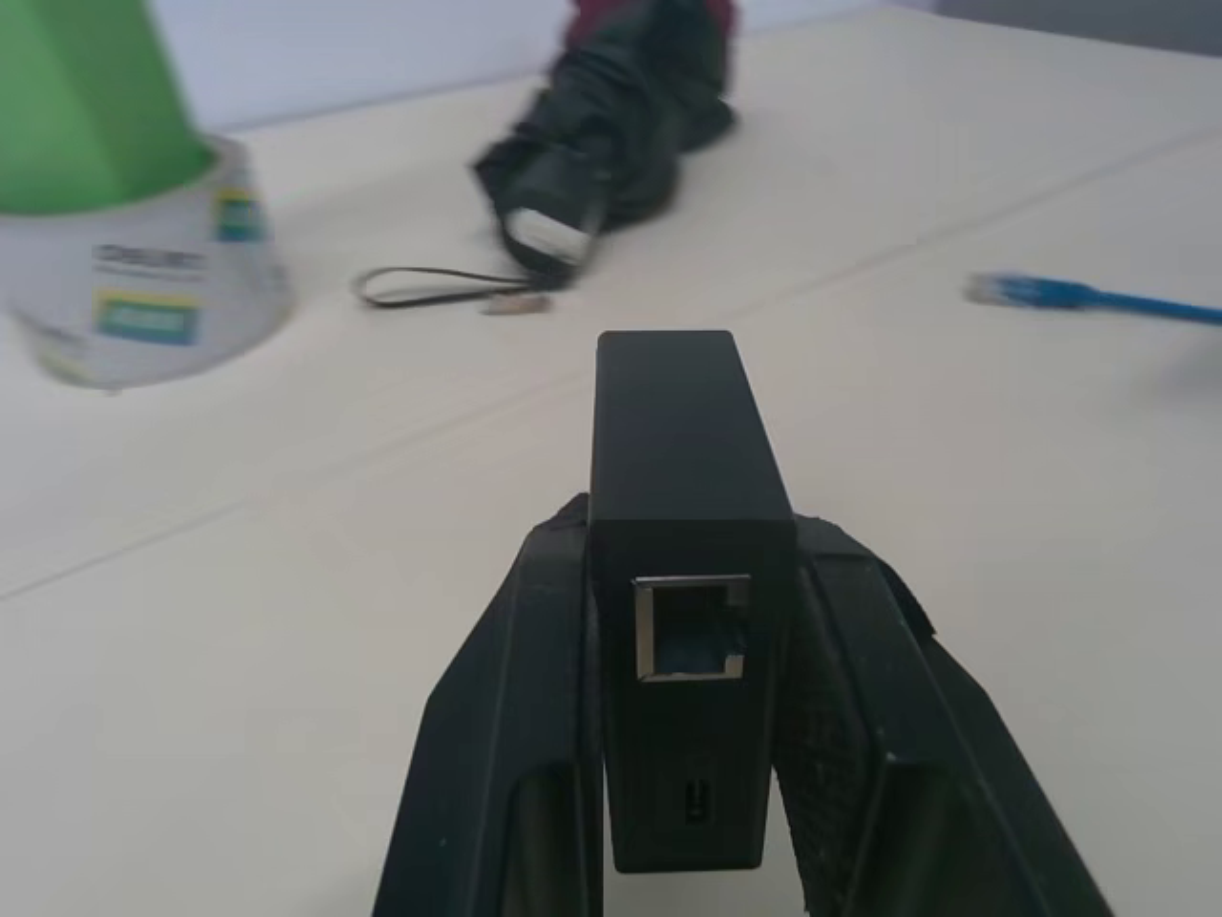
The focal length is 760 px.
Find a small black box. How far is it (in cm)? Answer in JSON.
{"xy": [694, 535], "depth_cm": 6.9}
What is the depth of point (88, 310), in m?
0.273
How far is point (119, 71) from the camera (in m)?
0.267
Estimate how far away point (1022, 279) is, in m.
0.304
